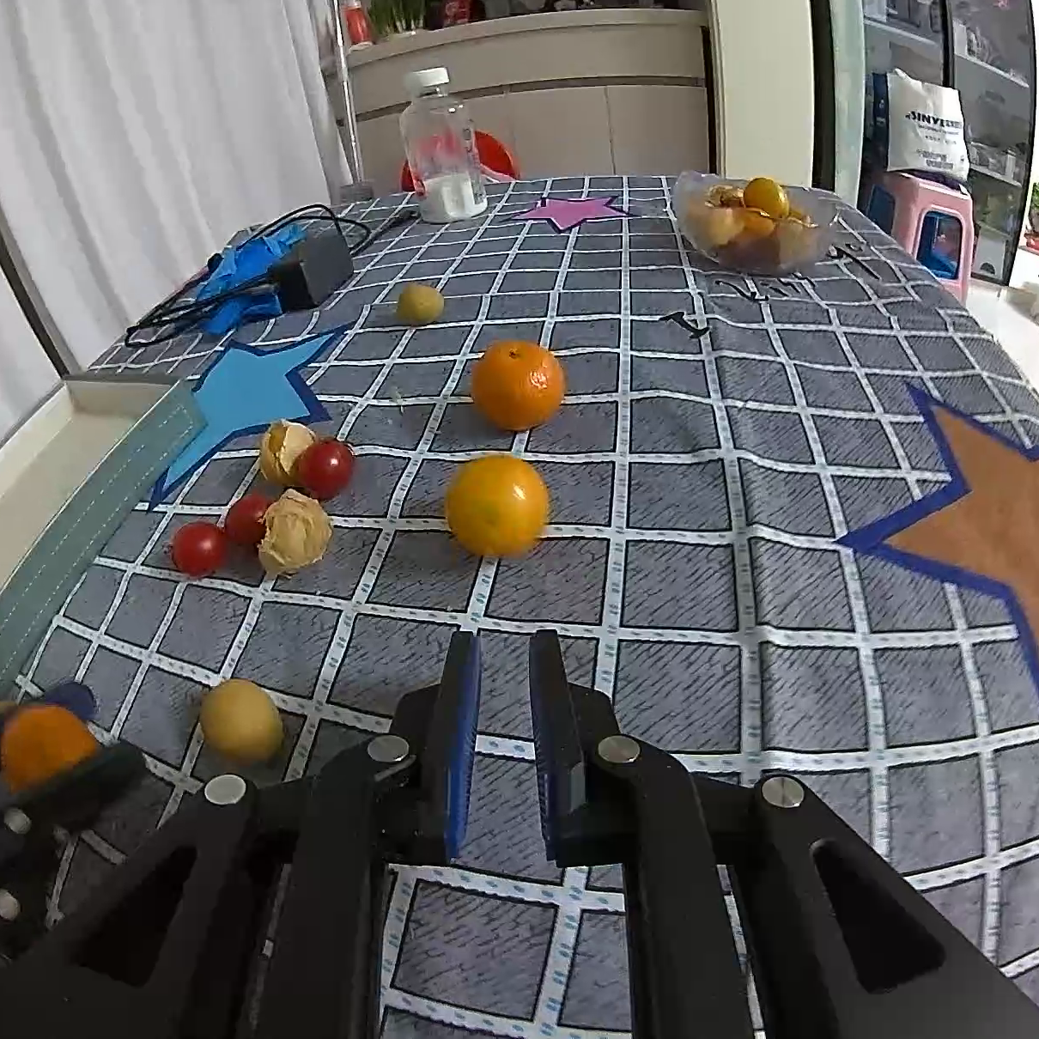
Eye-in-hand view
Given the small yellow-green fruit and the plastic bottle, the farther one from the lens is the plastic bottle.
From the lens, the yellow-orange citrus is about 6.3 inches away.
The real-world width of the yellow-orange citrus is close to 1.4 inches.
